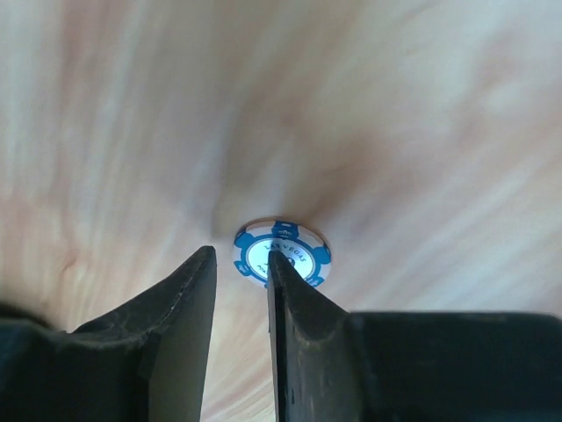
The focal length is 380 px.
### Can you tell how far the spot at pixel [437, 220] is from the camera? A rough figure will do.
Maybe 13 cm.

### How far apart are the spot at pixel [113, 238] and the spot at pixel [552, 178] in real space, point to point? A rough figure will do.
That's roughly 16 cm.

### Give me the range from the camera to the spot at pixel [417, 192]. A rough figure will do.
12 cm or so.

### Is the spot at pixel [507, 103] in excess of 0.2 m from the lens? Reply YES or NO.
NO

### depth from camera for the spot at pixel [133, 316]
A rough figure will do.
It's roughly 8 cm from the lens.

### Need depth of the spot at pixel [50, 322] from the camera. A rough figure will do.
It's roughly 23 cm from the lens.

